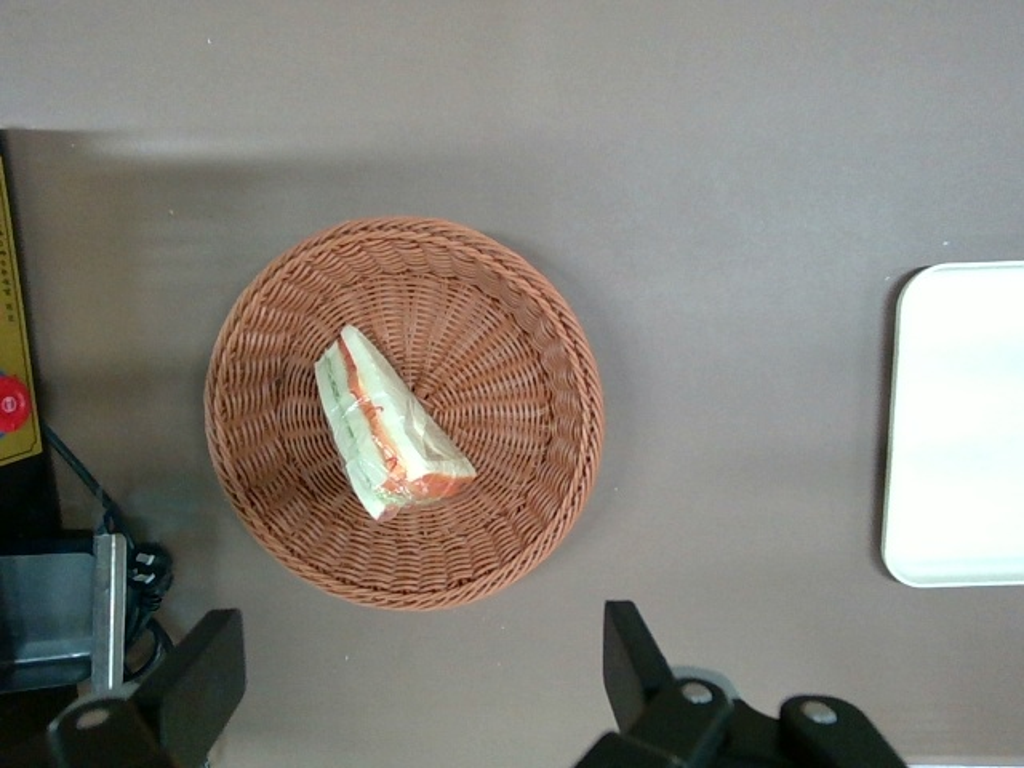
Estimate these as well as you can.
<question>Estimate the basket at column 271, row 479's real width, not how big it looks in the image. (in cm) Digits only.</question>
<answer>28.8</answer>
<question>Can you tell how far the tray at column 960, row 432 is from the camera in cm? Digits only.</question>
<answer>49.9</answer>
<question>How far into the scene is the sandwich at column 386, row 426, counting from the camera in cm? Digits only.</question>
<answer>40.3</answer>
